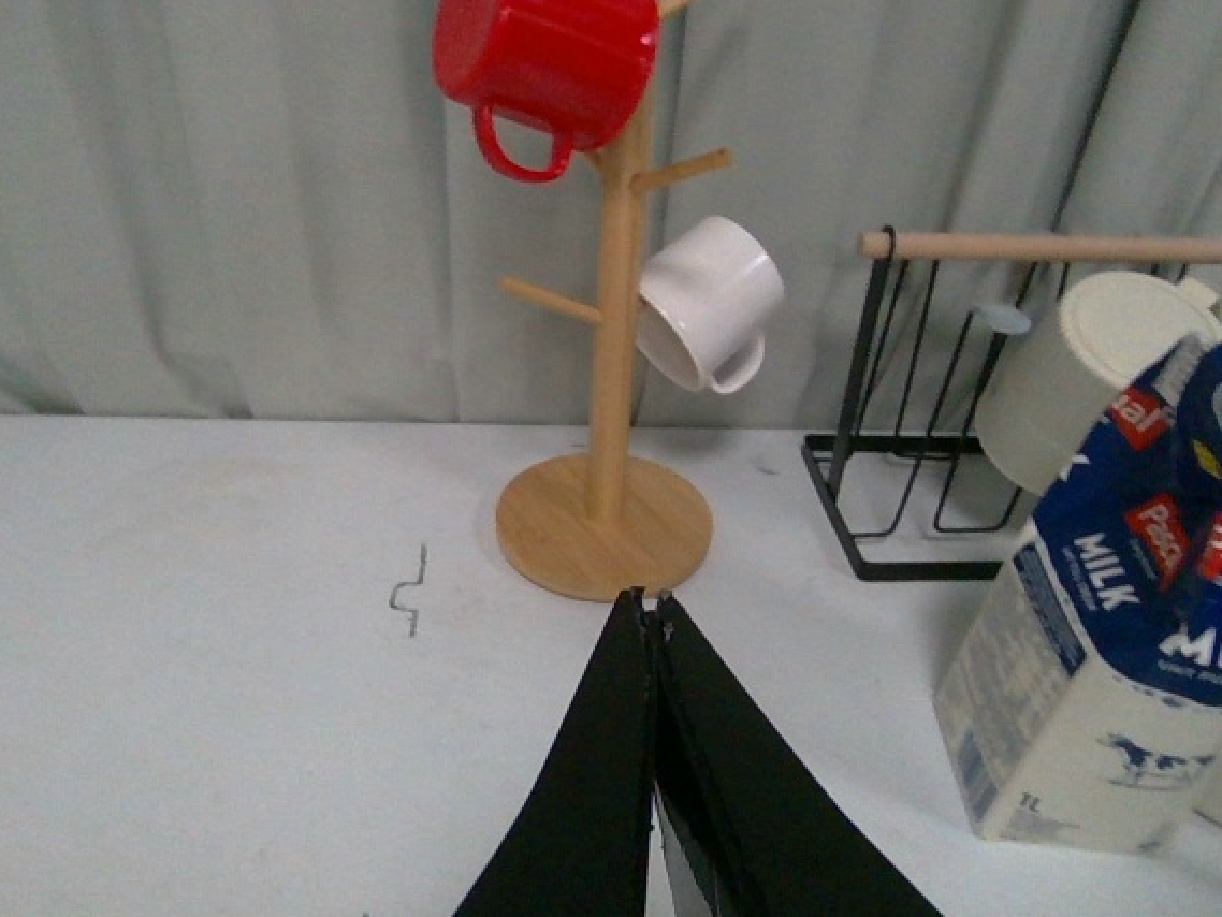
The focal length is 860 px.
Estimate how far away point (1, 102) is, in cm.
46.0
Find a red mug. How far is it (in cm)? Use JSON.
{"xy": [544, 37], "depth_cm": 31.8}
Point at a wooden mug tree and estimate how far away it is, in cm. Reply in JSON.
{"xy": [598, 522], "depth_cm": 49.4}
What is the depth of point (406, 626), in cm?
44.4
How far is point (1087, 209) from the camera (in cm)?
49.7
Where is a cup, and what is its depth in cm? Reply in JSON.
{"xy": [711, 286], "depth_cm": 43.0}
